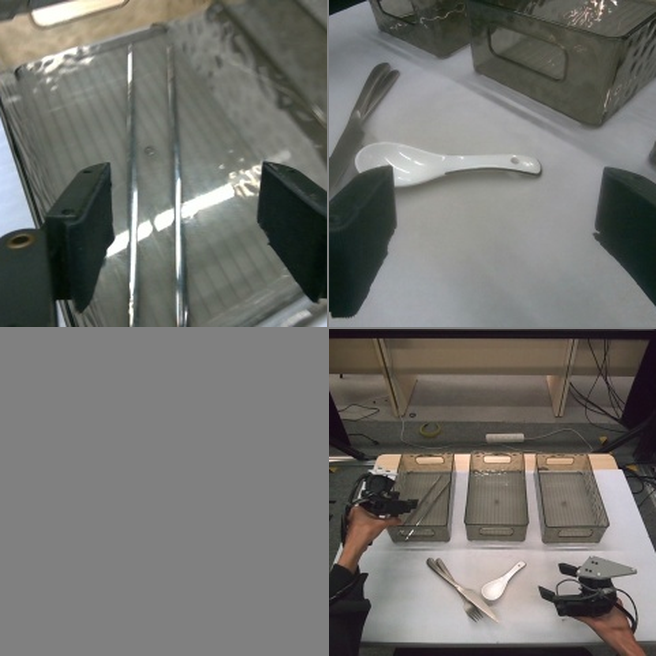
How far off is the spot at x=588, y=271 from whoever took this picture? Tell me briefly.
Answer:
Maybe 0.175 meters.
Checking: how far is the white spoon located at x=431, y=162 from my camera right now? Tell me briefly.
Answer:
Looks like 0.228 meters.
Which lies at a shorter distance from the camera: the spot at x=622, y=299 or the spot at x=371, y=135? Tell me briefly.
Answer:
The spot at x=622, y=299, I think.
Distance of the spot at x=517, y=293 from the lens? Answer in a sentence.
Answer:
It's 0.168 meters away.
Any idea how far the white spoon located at x=431, y=162 is from the spot at x=588, y=271? Tell me briefly.
Answer:
About 0.131 meters, straight-line.
What's farther from the viewpoint: the spot at x=501, y=146 or the spot at x=594, y=259? Answer in a sentence.
Answer:
The spot at x=501, y=146 sits farther back.
Where along the depth axis is the spot at x=523, y=109, counting from the camera? Answer in a sentence.
Answer:
That's 0.272 meters.
